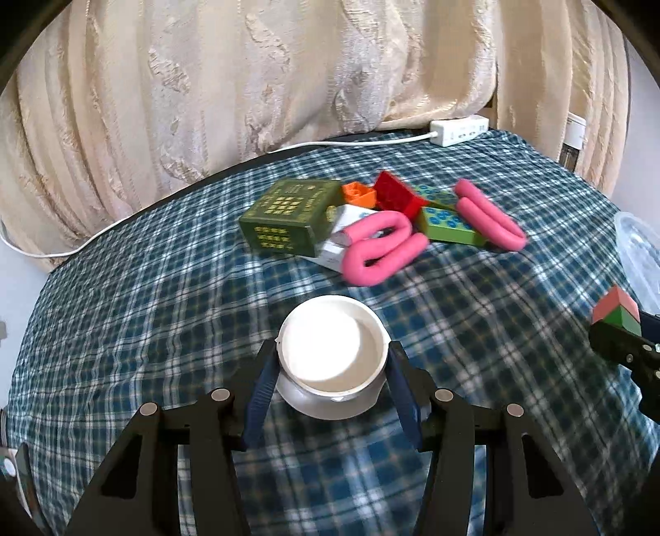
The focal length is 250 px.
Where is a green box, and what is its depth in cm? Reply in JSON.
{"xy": [289, 217], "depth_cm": 17.3}
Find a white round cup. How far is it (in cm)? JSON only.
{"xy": [331, 357], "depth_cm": 11.0}
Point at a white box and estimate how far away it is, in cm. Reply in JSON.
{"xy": [333, 255], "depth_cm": 19.0}
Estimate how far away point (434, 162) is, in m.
0.323
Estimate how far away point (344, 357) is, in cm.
11.0
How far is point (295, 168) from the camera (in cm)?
36.0
